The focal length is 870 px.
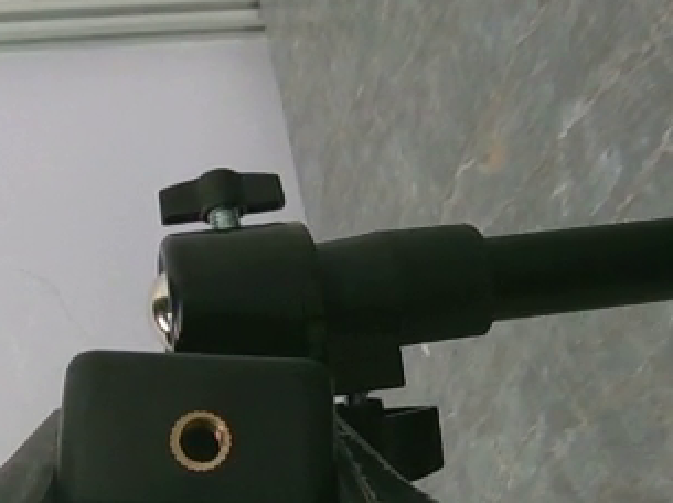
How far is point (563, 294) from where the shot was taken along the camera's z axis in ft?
0.549

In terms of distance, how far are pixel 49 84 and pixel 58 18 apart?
54 millimetres

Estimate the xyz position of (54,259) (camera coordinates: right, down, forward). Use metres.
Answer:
(-0.220, 0.005, 0.654)

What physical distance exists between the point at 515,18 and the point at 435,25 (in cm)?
6.8

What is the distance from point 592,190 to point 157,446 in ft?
0.831

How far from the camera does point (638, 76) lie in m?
0.301

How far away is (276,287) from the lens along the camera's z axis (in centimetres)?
14.4

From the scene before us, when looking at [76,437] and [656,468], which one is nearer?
[76,437]

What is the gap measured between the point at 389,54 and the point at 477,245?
33.1 centimetres

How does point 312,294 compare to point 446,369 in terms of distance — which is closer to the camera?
point 312,294

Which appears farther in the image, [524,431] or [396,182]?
[396,182]

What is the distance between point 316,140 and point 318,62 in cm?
5.2

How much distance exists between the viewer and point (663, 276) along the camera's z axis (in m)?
0.172

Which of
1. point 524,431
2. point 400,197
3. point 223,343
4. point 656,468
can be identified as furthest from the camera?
point 400,197

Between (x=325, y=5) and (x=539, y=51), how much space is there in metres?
0.238

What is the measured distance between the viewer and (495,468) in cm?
41.3

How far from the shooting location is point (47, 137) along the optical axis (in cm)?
68.3

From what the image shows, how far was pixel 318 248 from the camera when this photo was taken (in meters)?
0.158

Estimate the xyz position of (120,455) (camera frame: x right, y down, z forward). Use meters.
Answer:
(-0.027, 0.025, 0.104)

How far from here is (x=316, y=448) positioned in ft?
0.361

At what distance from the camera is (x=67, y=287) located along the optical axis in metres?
0.650

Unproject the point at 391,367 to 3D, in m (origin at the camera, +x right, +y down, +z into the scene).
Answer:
(0.010, 0.021, 0.159)

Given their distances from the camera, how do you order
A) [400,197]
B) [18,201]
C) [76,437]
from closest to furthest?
[76,437] < [400,197] < [18,201]
